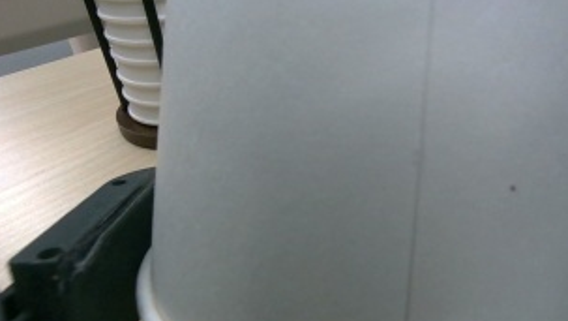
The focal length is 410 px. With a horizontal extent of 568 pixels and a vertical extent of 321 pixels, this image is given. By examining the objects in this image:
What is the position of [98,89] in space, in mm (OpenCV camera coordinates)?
(-178, -69, 404)

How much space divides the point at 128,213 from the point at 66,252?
0.014 meters

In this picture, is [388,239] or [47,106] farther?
[47,106]

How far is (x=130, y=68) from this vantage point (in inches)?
11.17

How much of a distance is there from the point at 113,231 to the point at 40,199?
0.231 meters

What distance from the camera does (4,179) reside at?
0.288 m

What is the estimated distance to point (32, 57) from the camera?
5.305ft

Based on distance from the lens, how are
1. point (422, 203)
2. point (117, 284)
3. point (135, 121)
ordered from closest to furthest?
point (422, 203) → point (117, 284) → point (135, 121)

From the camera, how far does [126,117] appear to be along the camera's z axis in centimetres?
31.9

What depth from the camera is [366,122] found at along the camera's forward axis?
0.167 feet

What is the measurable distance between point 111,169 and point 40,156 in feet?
0.209

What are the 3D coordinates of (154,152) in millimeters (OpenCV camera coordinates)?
(-93, -6, 302)

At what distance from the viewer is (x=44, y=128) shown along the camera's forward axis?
0.345 m

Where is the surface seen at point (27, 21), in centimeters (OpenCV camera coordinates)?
(-93.5, -50.8, 154.4)

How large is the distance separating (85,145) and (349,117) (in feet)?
1.013

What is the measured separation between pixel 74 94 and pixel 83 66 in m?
0.073

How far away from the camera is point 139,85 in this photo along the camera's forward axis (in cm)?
28.7

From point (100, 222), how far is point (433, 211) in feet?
0.183

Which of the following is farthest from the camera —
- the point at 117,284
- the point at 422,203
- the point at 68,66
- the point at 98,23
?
the point at 68,66

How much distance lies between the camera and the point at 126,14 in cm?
25.8

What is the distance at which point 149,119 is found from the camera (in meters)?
0.302

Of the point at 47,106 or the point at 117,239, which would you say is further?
the point at 47,106

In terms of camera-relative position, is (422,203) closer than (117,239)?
Yes
